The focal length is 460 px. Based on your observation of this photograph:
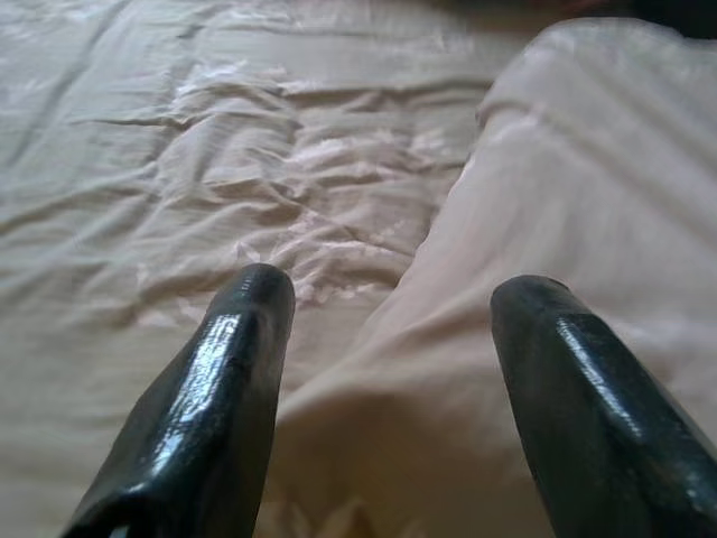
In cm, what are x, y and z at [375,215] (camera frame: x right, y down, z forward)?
(1.3, -5.3, 44.5)

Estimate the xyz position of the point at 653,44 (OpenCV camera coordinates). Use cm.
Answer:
(31.0, -24.0, 47.6)

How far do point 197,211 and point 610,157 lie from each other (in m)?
0.36

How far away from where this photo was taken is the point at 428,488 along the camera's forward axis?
0.22m

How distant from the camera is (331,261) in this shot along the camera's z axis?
398 millimetres

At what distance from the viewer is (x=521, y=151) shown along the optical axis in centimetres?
36.0

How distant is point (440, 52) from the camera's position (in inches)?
26.97

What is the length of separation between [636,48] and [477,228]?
13.20 inches

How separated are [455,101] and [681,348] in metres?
0.46

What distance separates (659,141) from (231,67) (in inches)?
20.51

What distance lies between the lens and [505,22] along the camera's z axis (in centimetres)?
77.8

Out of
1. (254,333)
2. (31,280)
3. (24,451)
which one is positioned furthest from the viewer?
(31,280)

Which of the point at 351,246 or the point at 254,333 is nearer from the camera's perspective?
the point at 254,333

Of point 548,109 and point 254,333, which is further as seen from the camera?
point 548,109

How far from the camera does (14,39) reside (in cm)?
62.4

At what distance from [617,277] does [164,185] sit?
40.4 cm

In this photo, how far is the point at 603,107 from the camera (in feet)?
1.29

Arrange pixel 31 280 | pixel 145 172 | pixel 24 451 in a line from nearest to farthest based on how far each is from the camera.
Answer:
pixel 24 451
pixel 31 280
pixel 145 172

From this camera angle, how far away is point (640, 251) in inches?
10.65

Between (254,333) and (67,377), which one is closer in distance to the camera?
(254,333)

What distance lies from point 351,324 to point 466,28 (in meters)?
0.62

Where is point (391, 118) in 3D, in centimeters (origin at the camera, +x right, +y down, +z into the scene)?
(3.7, -19.0, 56.6)

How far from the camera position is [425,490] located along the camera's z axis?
0.716ft
